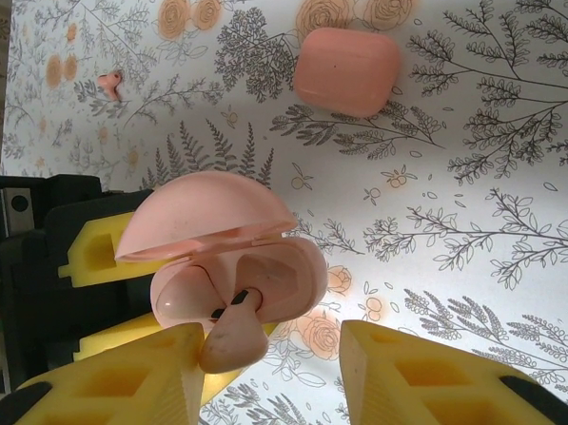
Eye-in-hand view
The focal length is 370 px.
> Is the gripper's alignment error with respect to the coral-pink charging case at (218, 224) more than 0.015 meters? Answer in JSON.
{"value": true}
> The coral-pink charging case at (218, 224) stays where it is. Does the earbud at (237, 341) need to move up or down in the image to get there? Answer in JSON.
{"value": "up"}
